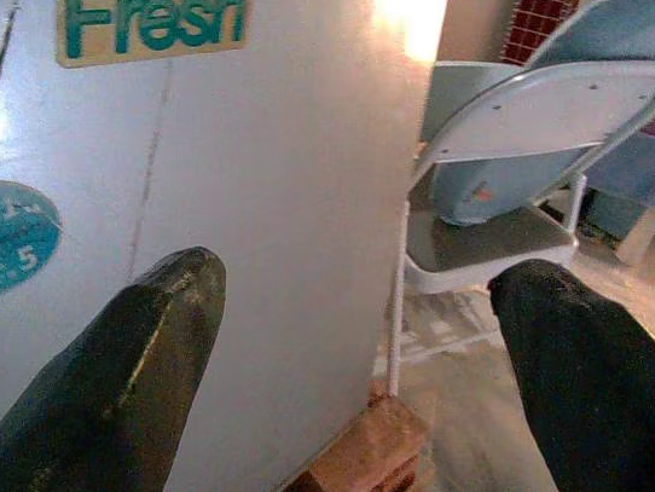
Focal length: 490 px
Question: Distance, the white folding metal chair near (510, 184) to point (198, 115) (centimetres)? Roughly is fine.
Answer: 68 cm

Question: Distance, point (577, 104) to point (400, 393) (centimetres)? Roughly is fine.
Answer: 66 cm

Question: Distance, point (644, 388) to point (346, 178) (centimetres)? Roughly is fine.
Answer: 39 cm

Question: I want to know how far the white folding metal chair near (510, 184) is from the camera. Report lengths in centimetres. Roughly is fine.
Answer: 85 cm

Question: I want to know how far point (644, 388) is from the camera. Report lengths in centimetres. Roughly is fine.
Answer: 6 cm

Question: What's the distance from my viewpoint to point (209, 335) (centimetres)? Roughly is fine.
Answer: 10 cm

